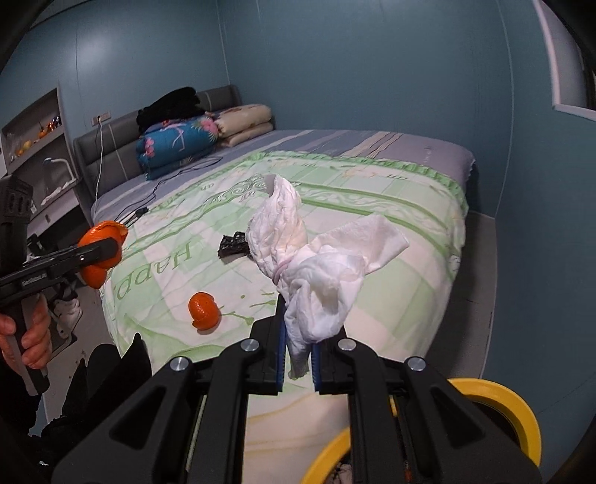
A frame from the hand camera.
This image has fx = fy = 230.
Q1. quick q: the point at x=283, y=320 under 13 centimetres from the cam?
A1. Yes.

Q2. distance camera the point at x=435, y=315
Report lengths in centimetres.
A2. Approx. 31.9 centimetres.

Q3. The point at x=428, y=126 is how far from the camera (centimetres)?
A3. Approx. 122.1 centimetres.

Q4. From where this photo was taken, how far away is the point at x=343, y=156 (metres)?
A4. Approx. 1.013 metres.

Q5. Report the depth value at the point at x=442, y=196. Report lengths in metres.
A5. Approx. 0.516 metres.

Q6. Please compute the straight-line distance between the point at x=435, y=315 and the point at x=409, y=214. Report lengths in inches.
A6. Approx. 8.7 inches.

